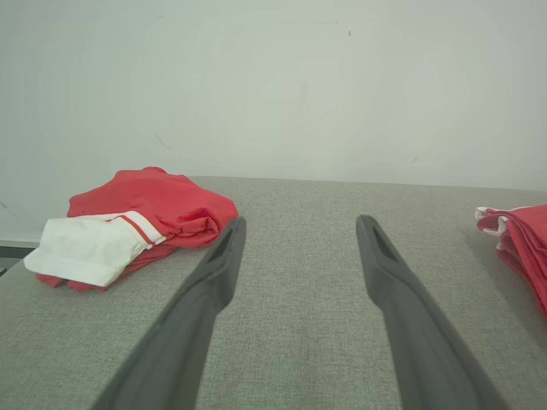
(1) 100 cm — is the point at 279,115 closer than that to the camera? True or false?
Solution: true
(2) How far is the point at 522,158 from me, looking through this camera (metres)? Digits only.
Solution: 0.60
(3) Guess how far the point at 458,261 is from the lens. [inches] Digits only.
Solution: 11
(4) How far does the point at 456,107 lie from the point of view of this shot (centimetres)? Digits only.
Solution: 57
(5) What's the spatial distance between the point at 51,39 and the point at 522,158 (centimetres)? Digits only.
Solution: 107
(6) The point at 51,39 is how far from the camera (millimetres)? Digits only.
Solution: 580
